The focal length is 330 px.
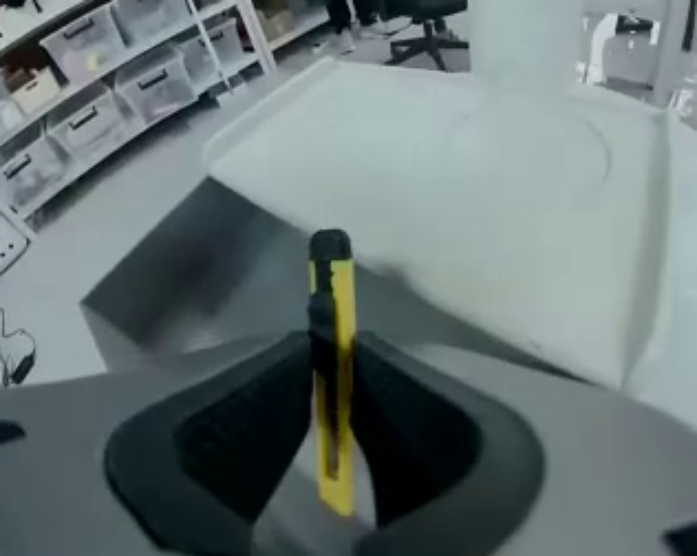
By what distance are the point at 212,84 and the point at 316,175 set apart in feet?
6.996

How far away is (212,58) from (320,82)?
2.011 meters

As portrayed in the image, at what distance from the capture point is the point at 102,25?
3.588 feet

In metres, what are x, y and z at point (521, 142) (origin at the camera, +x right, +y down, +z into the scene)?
(0.086, -0.061, 0.141)

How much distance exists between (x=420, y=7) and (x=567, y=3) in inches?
54.16

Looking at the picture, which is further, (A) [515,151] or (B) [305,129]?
(B) [305,129]

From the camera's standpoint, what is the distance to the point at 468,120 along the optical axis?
0.513 ft

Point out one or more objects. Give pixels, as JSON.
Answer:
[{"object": "box", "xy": [168, 265]}, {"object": "knife", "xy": [334, 358]}]

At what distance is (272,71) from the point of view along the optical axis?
6.360 feet

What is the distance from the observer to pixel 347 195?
153mm

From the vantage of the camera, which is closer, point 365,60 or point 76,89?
point 76,89

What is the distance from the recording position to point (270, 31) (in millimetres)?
1852

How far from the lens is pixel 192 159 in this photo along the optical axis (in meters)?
1.519

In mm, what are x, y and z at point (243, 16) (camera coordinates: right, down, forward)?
(-700, -1665, 1625)

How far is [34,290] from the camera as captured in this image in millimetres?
1270

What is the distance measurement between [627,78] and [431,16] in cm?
104.8

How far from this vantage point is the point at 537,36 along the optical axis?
0.131 m
